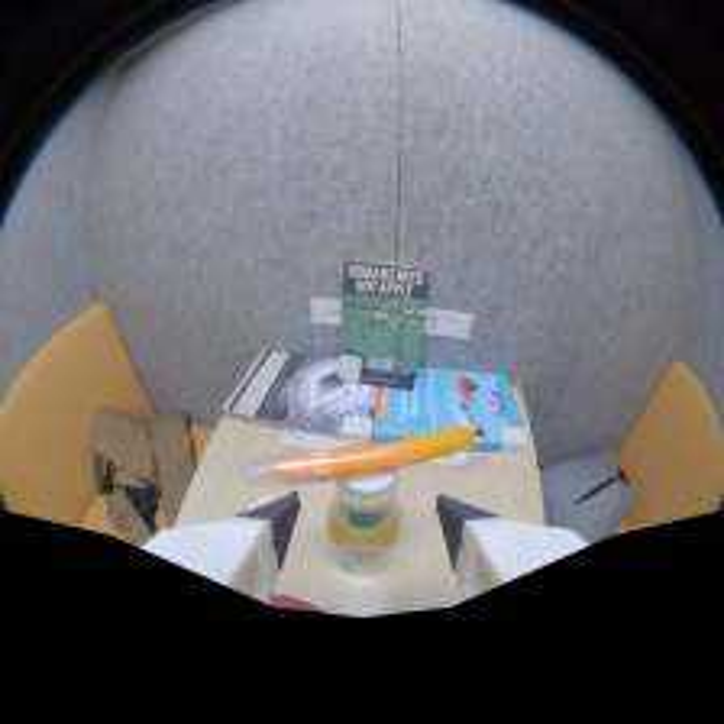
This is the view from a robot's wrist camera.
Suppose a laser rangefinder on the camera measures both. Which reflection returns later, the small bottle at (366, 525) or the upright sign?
the upright sign
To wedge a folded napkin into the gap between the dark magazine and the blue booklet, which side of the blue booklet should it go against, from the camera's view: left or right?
left
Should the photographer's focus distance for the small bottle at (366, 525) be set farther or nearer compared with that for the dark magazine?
nearer
